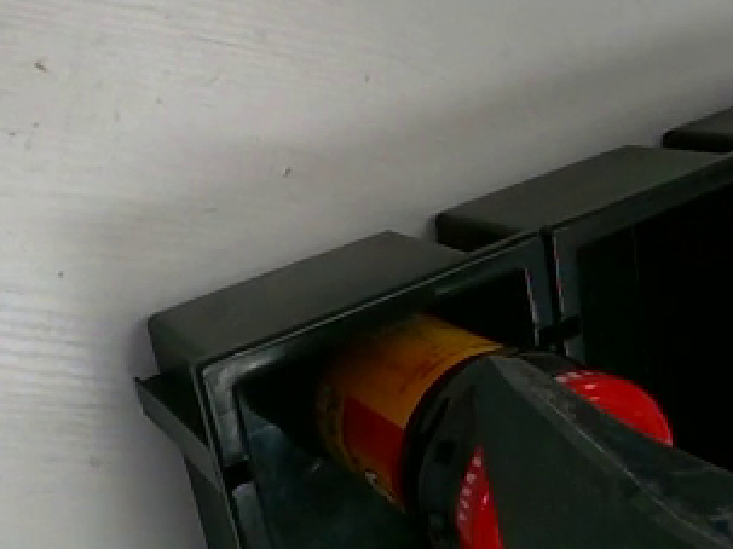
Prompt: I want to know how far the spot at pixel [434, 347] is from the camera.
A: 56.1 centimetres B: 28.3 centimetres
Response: B

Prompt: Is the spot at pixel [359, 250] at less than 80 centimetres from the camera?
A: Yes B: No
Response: A

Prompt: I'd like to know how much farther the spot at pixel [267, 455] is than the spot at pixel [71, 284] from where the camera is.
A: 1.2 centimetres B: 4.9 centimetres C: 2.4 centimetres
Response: B

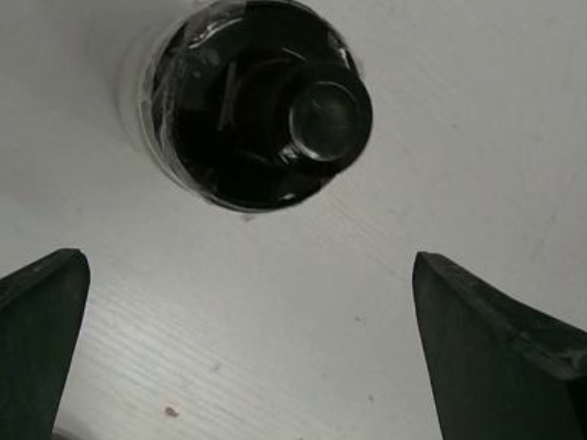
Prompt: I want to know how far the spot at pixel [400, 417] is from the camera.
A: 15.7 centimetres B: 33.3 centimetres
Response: B

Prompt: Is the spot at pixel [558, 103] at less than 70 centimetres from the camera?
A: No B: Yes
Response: B

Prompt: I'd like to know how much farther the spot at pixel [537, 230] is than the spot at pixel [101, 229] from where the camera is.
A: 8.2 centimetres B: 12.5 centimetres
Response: A

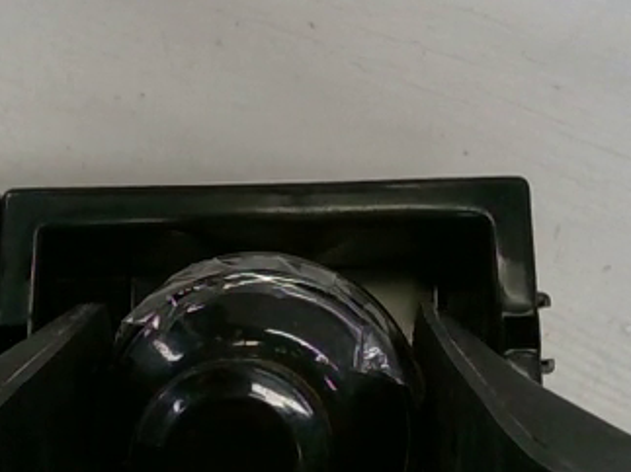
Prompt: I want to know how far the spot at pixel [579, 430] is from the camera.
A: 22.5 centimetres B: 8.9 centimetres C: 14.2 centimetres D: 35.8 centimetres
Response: B

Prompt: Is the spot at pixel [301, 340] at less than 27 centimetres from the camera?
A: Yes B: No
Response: A

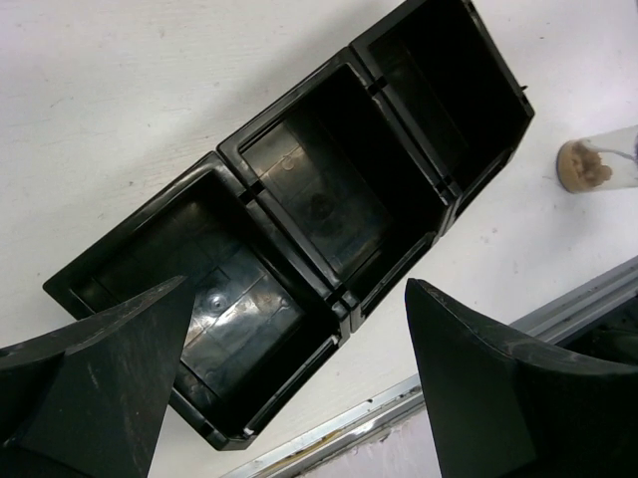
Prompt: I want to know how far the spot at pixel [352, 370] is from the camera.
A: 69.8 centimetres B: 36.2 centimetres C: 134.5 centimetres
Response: B

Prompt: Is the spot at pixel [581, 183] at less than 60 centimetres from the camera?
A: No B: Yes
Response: B

